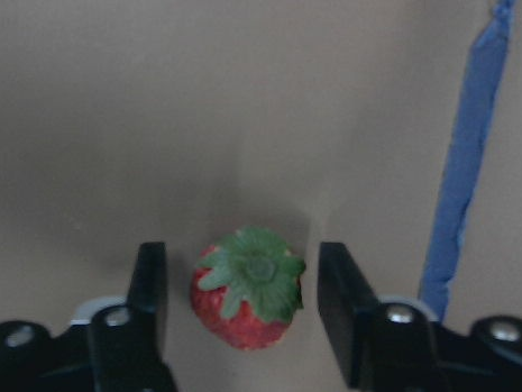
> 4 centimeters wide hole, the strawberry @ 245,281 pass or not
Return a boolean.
True
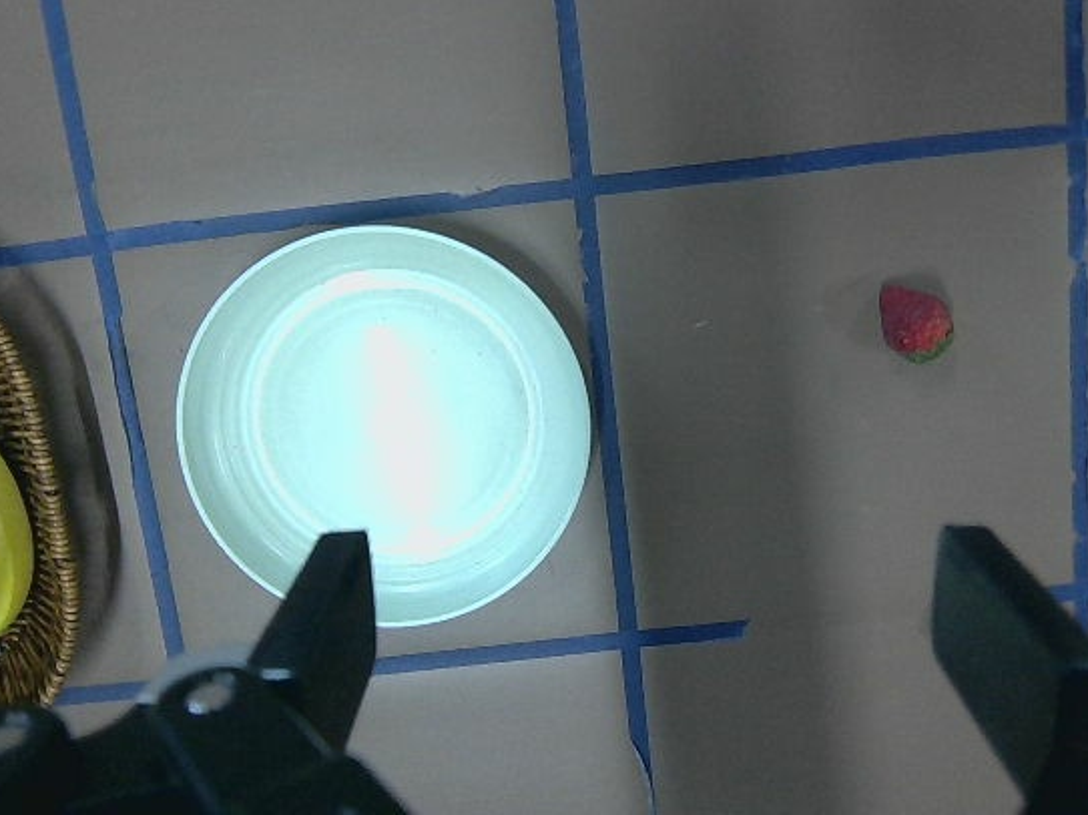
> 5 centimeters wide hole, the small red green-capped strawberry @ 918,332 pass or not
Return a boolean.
True
